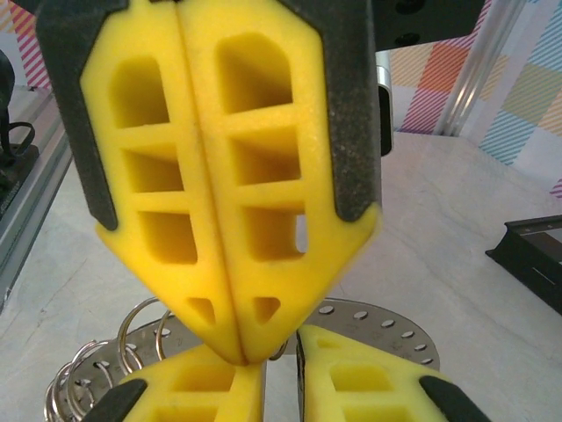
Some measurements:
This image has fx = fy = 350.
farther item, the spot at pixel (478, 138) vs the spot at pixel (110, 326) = spot at pixel (478, 138)
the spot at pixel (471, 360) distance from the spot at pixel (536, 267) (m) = 0.141
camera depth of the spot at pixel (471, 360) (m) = 0.259
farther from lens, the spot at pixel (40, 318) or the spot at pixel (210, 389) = spot at pixel (40, 318)
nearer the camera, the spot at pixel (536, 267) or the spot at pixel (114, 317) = spot at pixel (114, 317)
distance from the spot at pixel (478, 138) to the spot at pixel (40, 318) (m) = 0.790
